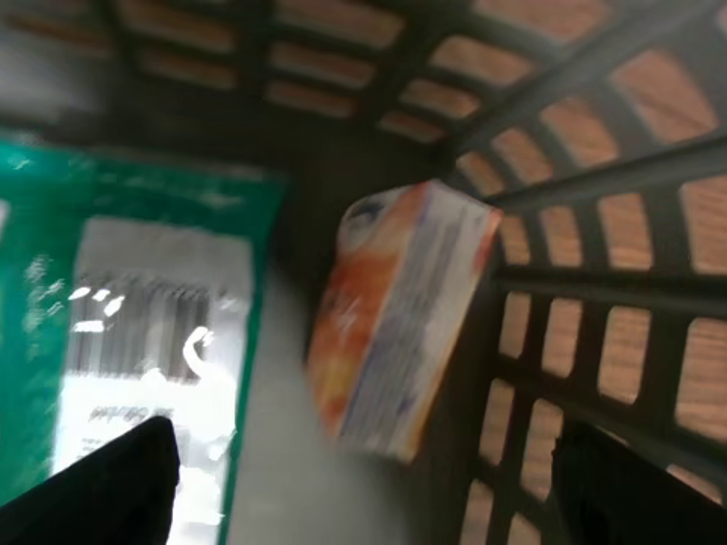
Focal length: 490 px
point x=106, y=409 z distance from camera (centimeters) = 14.5
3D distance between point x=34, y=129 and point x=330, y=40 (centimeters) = 9.4
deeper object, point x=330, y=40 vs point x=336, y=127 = point x=336, y=127
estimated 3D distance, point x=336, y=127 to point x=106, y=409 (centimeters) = 11.2
